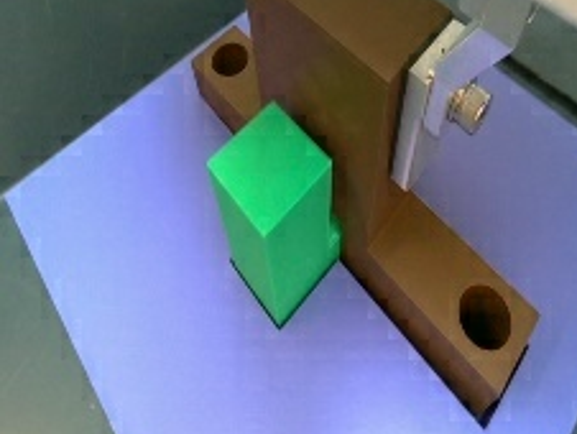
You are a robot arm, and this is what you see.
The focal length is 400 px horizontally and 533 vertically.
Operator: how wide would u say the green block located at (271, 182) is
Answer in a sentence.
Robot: The width of the green block located at (271, 182) is 6.3cm.
